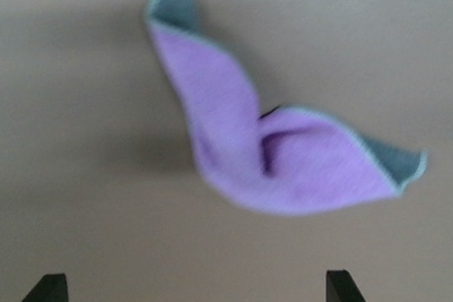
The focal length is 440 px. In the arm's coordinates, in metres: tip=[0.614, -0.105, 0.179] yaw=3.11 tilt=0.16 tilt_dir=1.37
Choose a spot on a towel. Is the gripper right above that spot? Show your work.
Towel: at (260, 152)
Spot straight below the gripper: (216, 145)
Gap right in the picture ≈ 0.031 m
Gap up in the picture ≈ -0.012 m
Picture right, in the arm's axes = (cos(yaw), sin(yaw)) = (cos(3.11), sin(3.11)) = (-1.000, 0.032)
Picture up, in the arm's axes = (-sin(yaw), cos(yaw)) = (-0.032, -1.000)
Move = gap right * picture right + gap up * picture up = 0.031 * (-1.000, 0.032) + (-0.012) * (-0.032, -1.000) = (-0.031, 0.013) m
Goal = tip + move = (0.614, -0.105) + (-0.031, 0.013) = (0.583, -0.092) m
Length of the move = sqrt((-0.031)^2 + 0.013^2) = 0.034 m
Lined up (within 0.02 m)? 0.034 >= 0.02, so no
